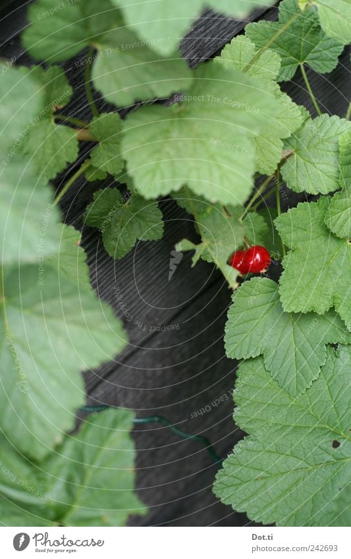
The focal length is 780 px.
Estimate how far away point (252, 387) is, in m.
0.318
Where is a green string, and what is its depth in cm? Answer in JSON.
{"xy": [166, 424], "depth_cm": 39.3}
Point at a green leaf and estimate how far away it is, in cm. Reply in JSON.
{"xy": [200, 137], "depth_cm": 25.1}
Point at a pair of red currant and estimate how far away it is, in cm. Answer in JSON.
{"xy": [251, 260], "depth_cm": 30.1}
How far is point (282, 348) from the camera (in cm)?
31.3
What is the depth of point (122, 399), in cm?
37.6
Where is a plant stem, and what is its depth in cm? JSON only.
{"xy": [278, 202], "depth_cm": 31.2}
